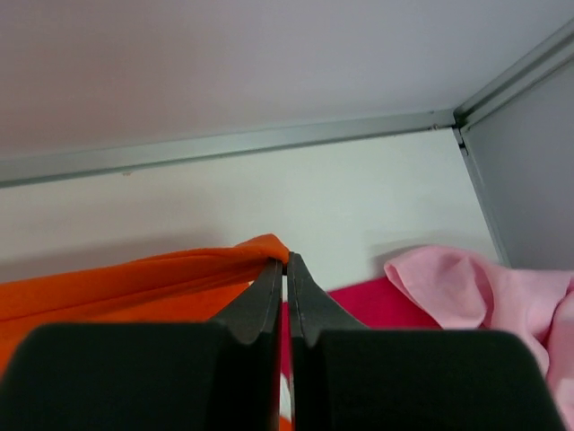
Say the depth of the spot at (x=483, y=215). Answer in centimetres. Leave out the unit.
44.5

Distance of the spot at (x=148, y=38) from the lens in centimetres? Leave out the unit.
23.2

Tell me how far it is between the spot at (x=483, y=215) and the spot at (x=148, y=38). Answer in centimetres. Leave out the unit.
42.1

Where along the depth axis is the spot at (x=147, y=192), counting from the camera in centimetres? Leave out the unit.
34.3

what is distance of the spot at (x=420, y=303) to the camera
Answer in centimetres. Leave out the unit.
32.9

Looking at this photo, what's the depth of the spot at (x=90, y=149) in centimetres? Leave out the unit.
34.4

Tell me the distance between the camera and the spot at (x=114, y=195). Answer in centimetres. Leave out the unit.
33.4

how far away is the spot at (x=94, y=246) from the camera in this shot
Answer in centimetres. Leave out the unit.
31.9

